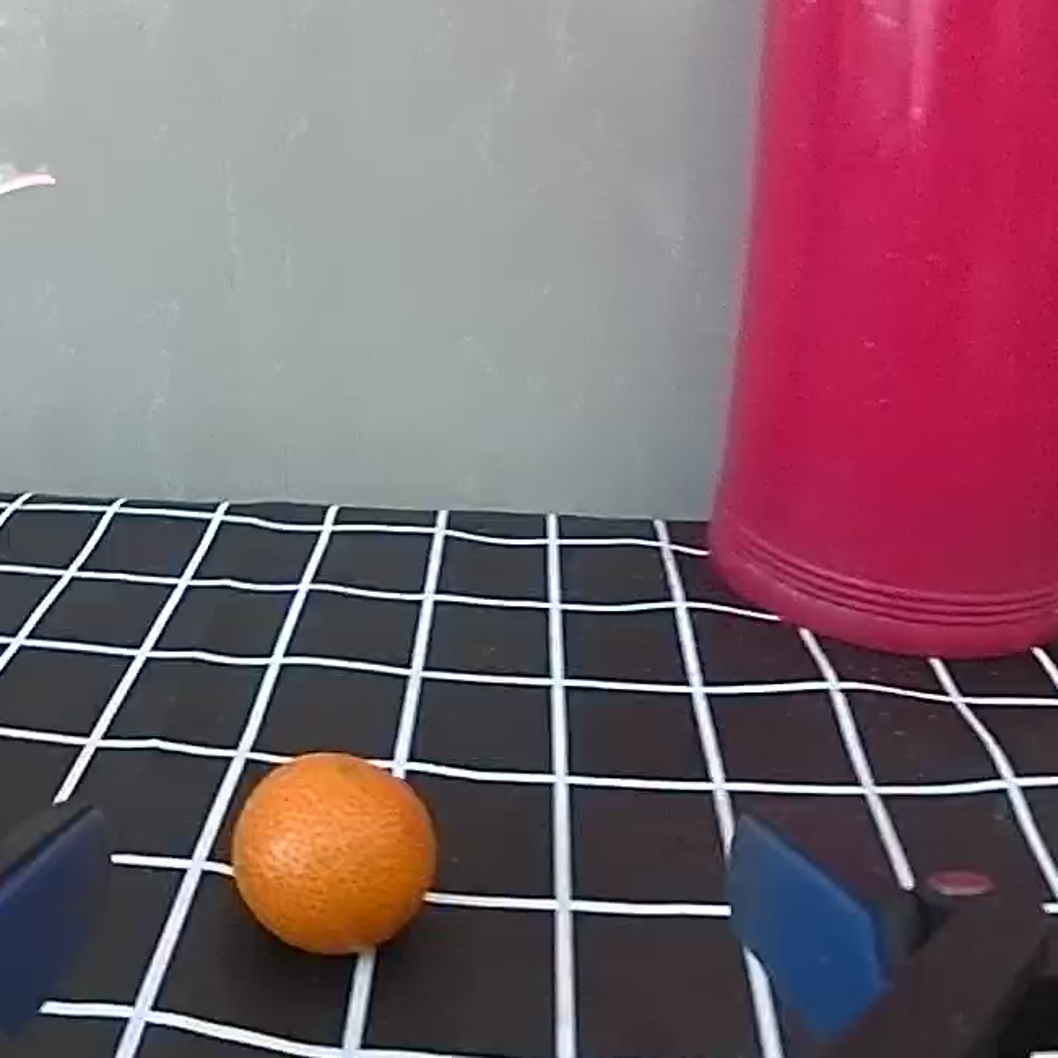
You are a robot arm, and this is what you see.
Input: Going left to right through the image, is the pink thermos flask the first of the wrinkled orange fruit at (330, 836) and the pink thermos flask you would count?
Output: No
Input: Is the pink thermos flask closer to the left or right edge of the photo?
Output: Right
